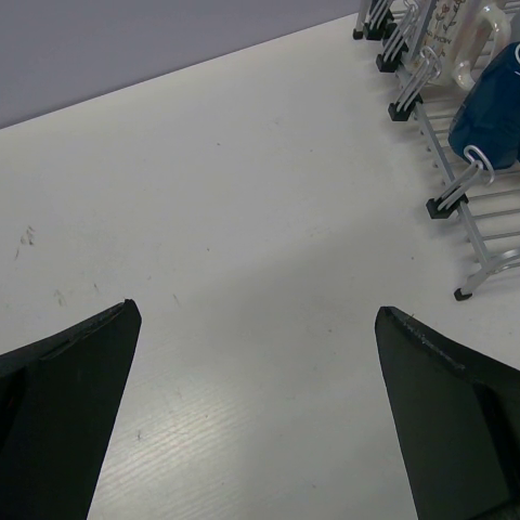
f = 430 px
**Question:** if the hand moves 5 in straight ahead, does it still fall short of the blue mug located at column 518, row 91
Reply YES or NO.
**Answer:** YES.

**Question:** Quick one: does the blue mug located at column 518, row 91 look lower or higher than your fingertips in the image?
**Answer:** Higher.

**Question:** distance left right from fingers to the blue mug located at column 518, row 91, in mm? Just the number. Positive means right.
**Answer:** 227

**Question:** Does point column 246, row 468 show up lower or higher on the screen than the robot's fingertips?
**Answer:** Lower.

